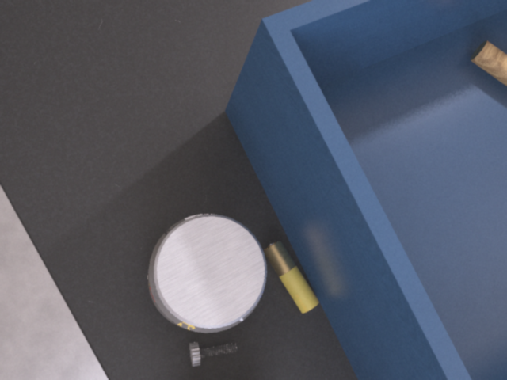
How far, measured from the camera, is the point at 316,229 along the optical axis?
429 millimetres

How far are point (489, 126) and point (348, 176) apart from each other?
29.7cm

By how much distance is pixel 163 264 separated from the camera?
38.7 cm

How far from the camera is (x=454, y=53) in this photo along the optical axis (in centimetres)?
58.2

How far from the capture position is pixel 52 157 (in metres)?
0.482

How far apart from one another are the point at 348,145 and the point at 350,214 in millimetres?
46

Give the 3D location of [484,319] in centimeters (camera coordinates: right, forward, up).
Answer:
(22.0, 52.4, -12.3)

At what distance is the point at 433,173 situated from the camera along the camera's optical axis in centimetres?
54.7

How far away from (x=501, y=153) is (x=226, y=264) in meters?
0.337

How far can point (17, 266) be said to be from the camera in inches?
51.96

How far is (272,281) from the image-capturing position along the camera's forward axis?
1.625 ft

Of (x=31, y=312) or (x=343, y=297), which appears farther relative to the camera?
(x=31, y=312)

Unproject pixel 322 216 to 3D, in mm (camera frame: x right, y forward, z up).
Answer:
(51, 406, -20)

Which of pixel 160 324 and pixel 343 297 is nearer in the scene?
pixel 343 297

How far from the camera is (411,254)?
0.524 meters

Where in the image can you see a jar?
[207, 273]

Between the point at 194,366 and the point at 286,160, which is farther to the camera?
the point at 194,366

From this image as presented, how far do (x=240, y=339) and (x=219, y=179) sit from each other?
5.66 inches
